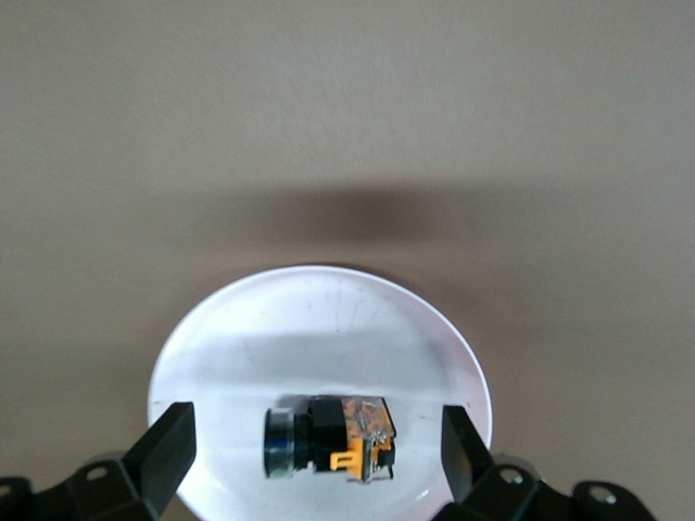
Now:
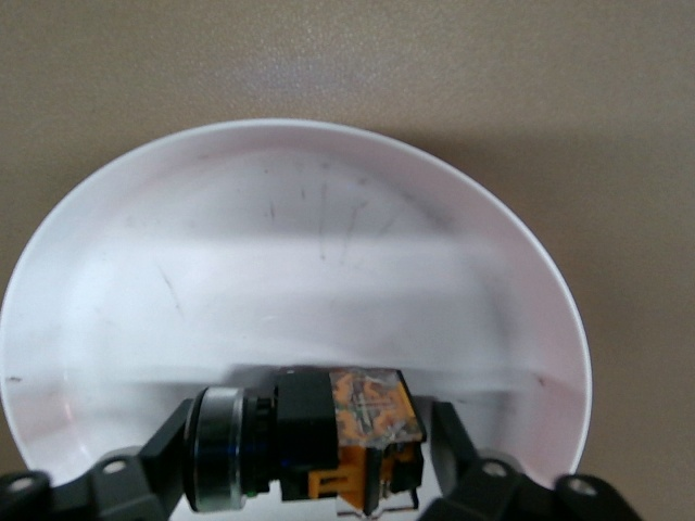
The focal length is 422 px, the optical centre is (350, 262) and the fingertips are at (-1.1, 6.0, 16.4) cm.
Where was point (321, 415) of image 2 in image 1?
[338, 424]
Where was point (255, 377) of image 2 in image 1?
[295, 402]
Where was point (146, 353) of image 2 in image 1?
[229, 386]
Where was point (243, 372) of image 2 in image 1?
[288, 399]
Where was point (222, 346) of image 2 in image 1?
[276, 382]
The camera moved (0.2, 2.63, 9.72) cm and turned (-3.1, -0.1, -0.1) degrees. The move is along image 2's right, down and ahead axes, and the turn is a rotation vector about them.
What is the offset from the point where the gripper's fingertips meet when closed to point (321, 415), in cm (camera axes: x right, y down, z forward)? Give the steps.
Same point in image 1: (338, 424)
Lens distortion: small, but the shift is too small to rely on once the turn is undone
Estimated depth ~ 12.1 cm
Right of the camera = (x - centre x) * depth / focal length = (321 - 350) * 12.1 / 422 = -0.8 cm
Down from the camera = (y - centre y) * depth / focal length = (415 - 262) * 12.1 / 422 = 4.4 cm
Offset = (right, down, depth) - fingertips = (-0.8, 4.4, 12.1) - (-1.1, 6.0, 16.4) = (0.3, -1.6, -4.3) cm
If I closed now, would that point be between the fingertips? no
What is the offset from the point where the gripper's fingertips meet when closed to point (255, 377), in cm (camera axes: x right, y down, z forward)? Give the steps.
Same point in image 1: (295, 402)
Lens distortion: small
Without the rotation = (295, 402) rotated by (3.1, 0.1, 0.1) degrees = (296, 377)
Parallax in x = 296 - 255 = 41 px
Pixels from centre = 296 - 350 = -54 px
Depth = (focal length * move right - pixels from centre * move ahead) / parallax = (422 * 0.2 - (-54) * 9.72) / 41 = (84.4 - (-524.88)) / 41 = 609.28 / 41 = 14.9 cm
Right of the camera = (x - centre x) * depth / focal length = (255 - 350) * 14.9 / 422 = -3.4 cm
Down from the camera = (y - centre y) * depth / focal length = (377 - 262) * 14.9 / 422 = 4.1 cm
Offset = (right, down, depth) - fingertips = (-3.4, 4.1, 14.9) - (-1.1, 6.0, 16.4) = (-2.3, -1.9, -1.5) cm
If I closed now, would that point be between the fingertips? no
